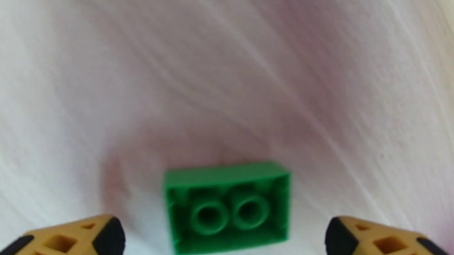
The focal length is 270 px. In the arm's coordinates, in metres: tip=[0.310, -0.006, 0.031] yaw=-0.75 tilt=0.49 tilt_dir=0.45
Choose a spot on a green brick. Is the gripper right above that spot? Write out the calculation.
Green brick: at (223, 208)
Where the gripper would land: (226, 228)
Gap right in the picture ≈ -0.001 m
Gap up in the picture ≈ 0.009 m
Picture right, in the arm's axes = (cos(yaw), sin(yaw)) = (cos(-0.75), sin(-0.75)) = (0.732, -0.682)
Picture up, in the arm's axes = (-sin(yaw), cos(yaw)) = (0.682, 0.732)
Move = gap right × picture right + gap up × picture up = -0.001 × (0.732, -0.682) + 0.009 × (0.682, 0.732) = (0.005, 0.007) m
New position = tip + move = (0.310, -0.006) + (0.005, 0.007) = (0.315, 0.001) m
Length of the move = √(0.005² + 0.007²) = 0.009 m
Lined up (within 0.02 m)? 0.009 < 0.02, so yes
